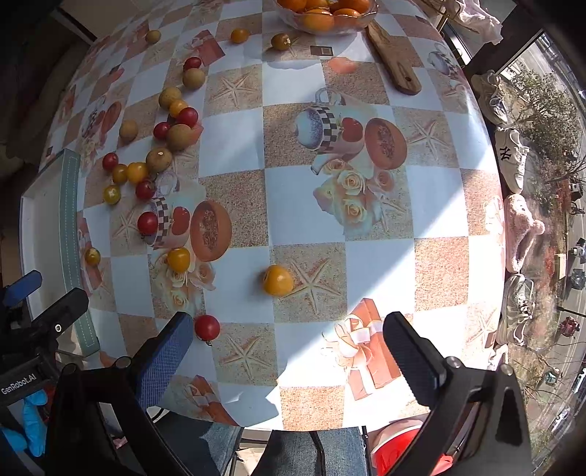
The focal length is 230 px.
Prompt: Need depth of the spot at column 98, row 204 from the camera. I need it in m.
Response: Around 0.202 m.

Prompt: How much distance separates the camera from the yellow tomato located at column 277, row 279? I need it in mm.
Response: Its depth is about 167 mm.

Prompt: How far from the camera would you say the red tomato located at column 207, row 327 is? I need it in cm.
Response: The depth is 17.4 cm.

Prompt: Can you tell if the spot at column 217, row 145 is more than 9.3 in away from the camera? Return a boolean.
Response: false

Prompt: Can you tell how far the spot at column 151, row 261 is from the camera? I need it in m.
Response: About 0.196 m from the camera.

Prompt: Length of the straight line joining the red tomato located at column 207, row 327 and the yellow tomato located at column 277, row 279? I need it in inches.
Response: I'd say 2.9 in.

